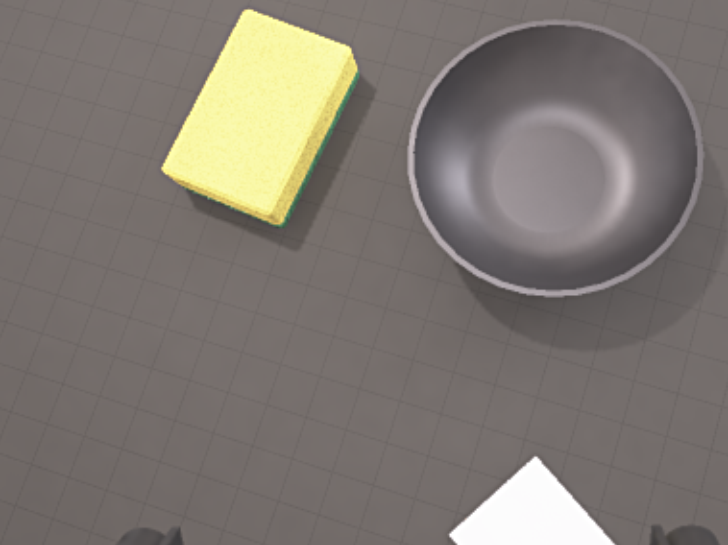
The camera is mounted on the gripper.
Pixel column 590, row 355 sits 349 millimeters from the camera.
The direct distance between the tile near column 533, row 542 and the sponge near column 264, row 118 works out to 273 millimeters.
In this image, the depth of the sponge near column 264, row 118 is roughly 391 millimeters.
The bowl near column 556, row 158 lies at roughly 376 millimeters from the camera.
From the lens, the tile near column 533, row 542 is about 329 millimeters away.
